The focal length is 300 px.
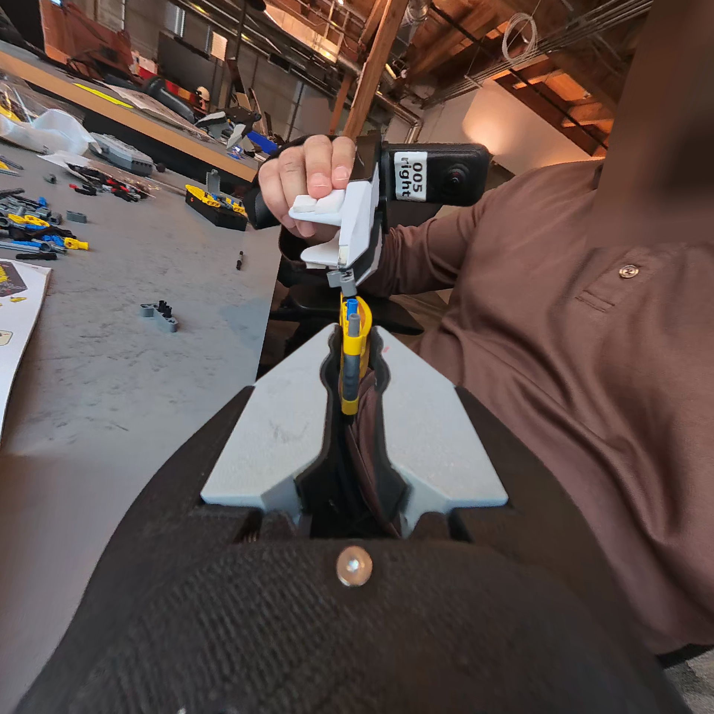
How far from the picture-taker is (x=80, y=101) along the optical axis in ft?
2.073

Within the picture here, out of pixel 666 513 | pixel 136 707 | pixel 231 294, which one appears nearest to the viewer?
pixel 136 707

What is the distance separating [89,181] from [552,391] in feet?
2.002

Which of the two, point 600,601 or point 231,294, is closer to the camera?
point 600,601

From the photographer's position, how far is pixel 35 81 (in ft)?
1.992

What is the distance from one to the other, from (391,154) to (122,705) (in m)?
0.323

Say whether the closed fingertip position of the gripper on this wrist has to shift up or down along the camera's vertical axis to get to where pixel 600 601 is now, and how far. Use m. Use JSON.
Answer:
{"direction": "down", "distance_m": 0.055}

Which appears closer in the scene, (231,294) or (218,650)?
(218,650)

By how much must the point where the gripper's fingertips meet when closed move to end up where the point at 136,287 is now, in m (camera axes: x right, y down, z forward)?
(-0.193, -0.046, 0.111)

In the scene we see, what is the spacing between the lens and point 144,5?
4831 mm

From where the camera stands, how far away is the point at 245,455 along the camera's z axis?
0.073 m

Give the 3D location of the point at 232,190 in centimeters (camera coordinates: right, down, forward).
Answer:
(-33.2, -44.3, 79.9)

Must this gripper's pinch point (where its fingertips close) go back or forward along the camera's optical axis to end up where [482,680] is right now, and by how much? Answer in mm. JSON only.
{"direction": "back", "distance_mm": 113}

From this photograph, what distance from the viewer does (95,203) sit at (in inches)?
14.76

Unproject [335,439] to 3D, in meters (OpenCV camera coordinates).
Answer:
(-0.022, 0.085, 0.311)

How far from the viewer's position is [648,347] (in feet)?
0.653

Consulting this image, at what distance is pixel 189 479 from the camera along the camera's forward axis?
0.221ft

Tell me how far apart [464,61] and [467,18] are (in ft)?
2.310

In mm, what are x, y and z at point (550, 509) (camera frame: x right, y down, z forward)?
(40, 31, 62)

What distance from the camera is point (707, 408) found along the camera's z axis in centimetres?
17.0

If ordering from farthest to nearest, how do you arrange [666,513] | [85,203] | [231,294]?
[85,203] > [231,294] > [666,513]

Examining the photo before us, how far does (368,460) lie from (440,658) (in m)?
0.264

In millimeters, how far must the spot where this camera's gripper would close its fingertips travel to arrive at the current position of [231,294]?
226

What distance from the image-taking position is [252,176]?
2.463 feet

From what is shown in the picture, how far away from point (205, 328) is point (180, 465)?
0.691 ft
